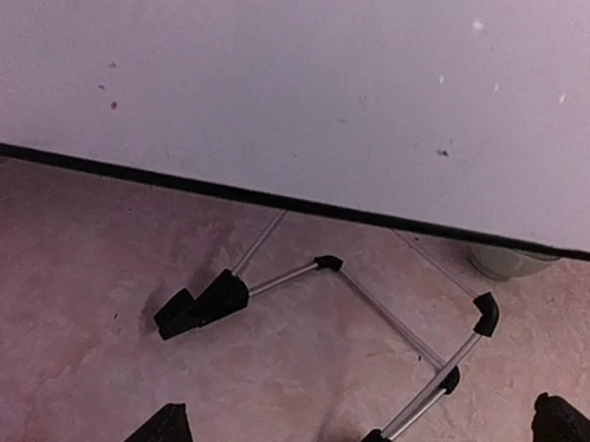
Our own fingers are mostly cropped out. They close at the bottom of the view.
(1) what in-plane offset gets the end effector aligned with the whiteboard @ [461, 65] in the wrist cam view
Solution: Right by 4.3 cm and up by 5.8 cm
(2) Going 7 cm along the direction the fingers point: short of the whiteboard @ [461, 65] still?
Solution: Yes
